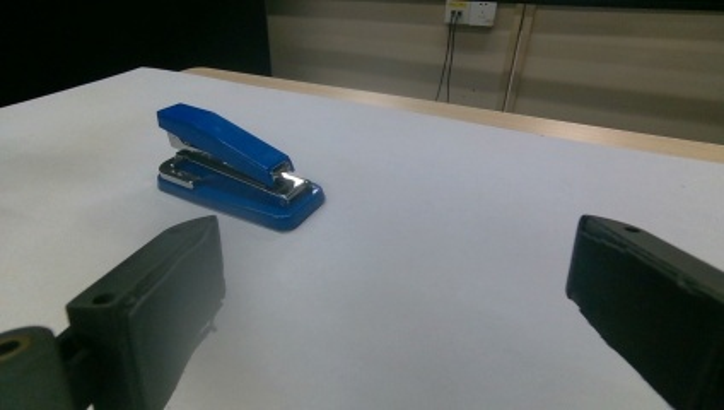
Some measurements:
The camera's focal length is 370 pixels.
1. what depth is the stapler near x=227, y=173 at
Relative to the camera, the stapler near x=227, y=173 sits at a depth of 263 millimeters.
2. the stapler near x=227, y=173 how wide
From the image, the width of the stapler near x=227, y=173 is estimated at 57 millimeters.
